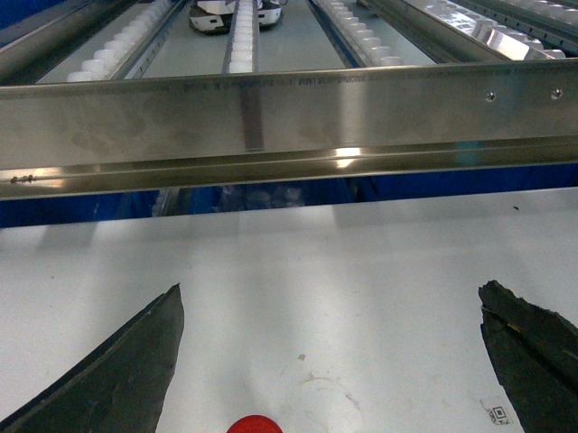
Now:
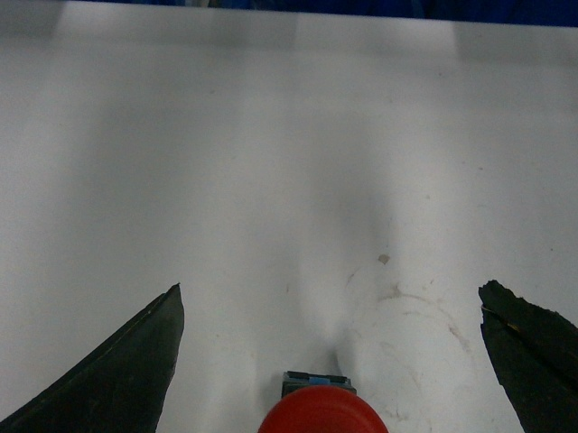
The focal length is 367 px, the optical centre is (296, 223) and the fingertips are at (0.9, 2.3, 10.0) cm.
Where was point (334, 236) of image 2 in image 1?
[271, 346]
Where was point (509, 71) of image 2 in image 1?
[368, 230]
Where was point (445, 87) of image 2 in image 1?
[331, 245]
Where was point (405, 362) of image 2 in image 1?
[320, 421]
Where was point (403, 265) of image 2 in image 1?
[314, 359]
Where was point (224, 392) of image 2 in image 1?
out of view
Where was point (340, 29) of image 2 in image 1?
[266, 218]
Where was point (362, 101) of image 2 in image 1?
[282, 260]
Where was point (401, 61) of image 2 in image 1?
[303, 233]
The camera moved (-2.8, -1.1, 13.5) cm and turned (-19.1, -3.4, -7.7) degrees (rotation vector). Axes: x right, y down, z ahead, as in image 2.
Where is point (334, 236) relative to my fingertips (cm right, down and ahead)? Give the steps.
In image 1: (271, 346)
Lens distortion: small
Without the rotation = (271, 346) rotated by (19.1, 3.4, 7.7) degrees = (286, 217)
Parallax in x = 286 - 334 = -48 px
Pixels from centre = 286 - 296 = -10 px
Depth = (focal length · move right - pixels from centre · move ahead) / parallax = (367 · (-2.8) - (-10) · 13.5) / (-48) = (-1027.6 - (-135)) / (-48) = -892.6 / (-48) = 18.6 cm
Right of the camera = (x - centre x) · depth / focal length = (334 - 296) · 18.6 / 367 = 1.9 cm
Down from the camera = (y - centre y) · depth / focal length = (236 - 223) · 18.6 / 367 = 0.7 cm
From the fingertips = (right, down, depth) - fingertips = (1.9, 0.7, 18.6) - (0.9, 2.3, 10.0) = (1.0, -1.6, 8.6) cm
Would closing now pinch that exact spot? no
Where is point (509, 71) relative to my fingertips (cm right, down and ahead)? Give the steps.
In image 1: (368, 230)
Lens distortion: small
Without the rotation = (368, 230) rotated by (19.1, 3.4, 7.7) degrees = (402, 115)
Parallax in x = 402 - 509 = -107 px
Pixels from centre = 402 - 296 = 106 px
Depth = (focal length · move right - pixels from centre · move ahead) / parallax = (367 · (-2.8) - 106 · 13.5) / (-107) = (-1027.6 - 1431) / (-107) = -2458.6 / (-107) = 23.0 cm
Right of the camera ≈ 13.5 cm
Down from the camera ≈ -9.7 cm
From the fingertips = (right, down, depth) - fingertips = (13.5, -9.7, 23.0) - (0.9, 2.3, 10.0) = (12.6, -12.0, 13.0) cm
Would closing now pinch that exact spot? no
